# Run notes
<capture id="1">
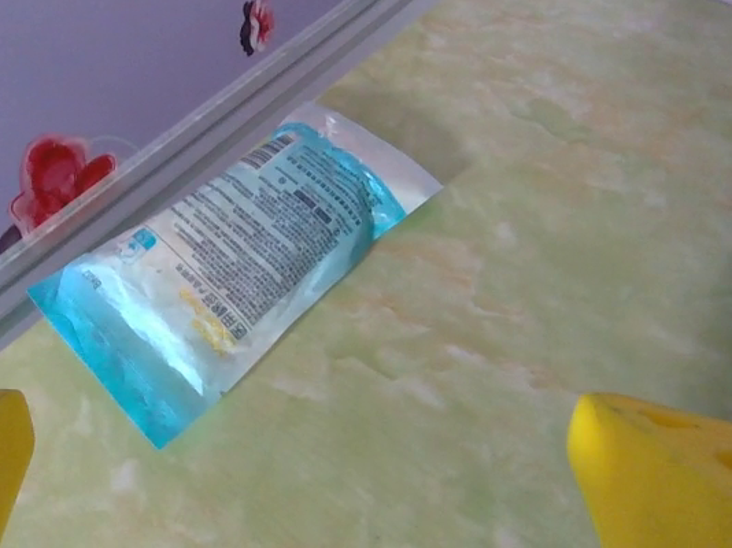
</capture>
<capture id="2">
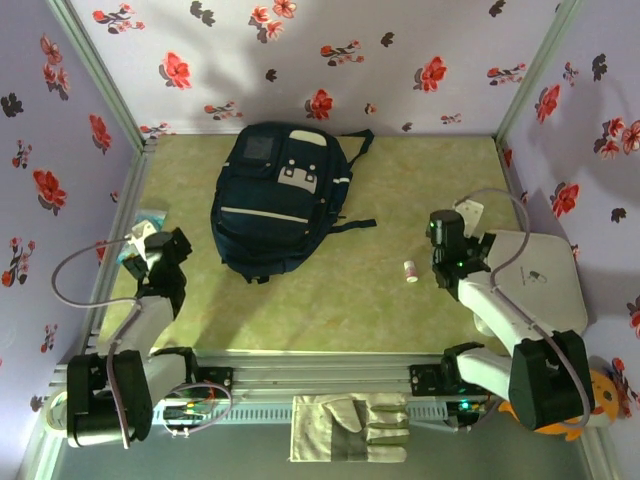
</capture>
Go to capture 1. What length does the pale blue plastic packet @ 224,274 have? 5.9in end to end.
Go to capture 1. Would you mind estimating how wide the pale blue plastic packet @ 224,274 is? 3.0in
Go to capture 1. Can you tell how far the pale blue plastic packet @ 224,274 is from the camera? Estimated at 8.9in.
